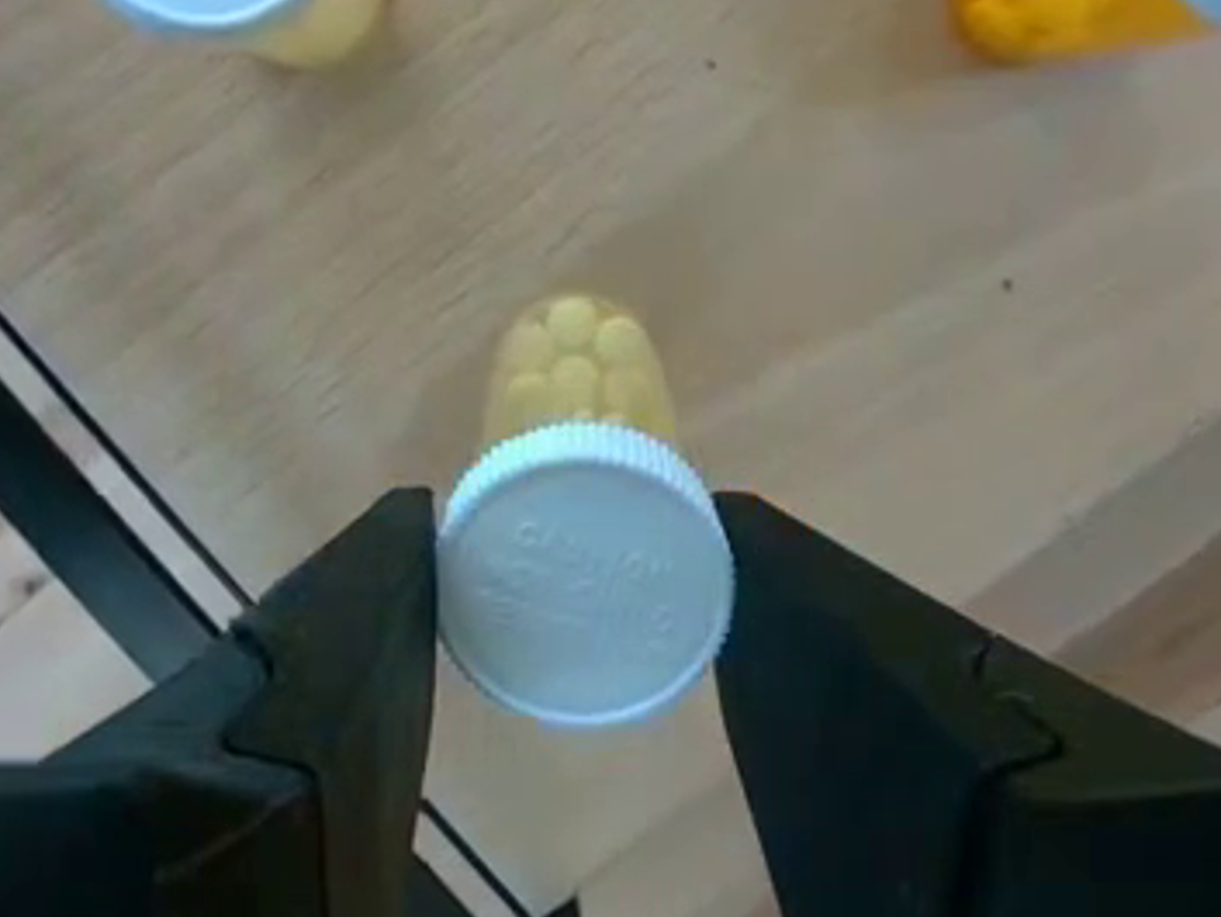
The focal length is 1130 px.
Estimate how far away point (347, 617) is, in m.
0.08
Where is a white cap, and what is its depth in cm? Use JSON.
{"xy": [586, 572], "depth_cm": 9.4}
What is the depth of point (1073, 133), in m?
0.16
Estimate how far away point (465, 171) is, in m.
0.16
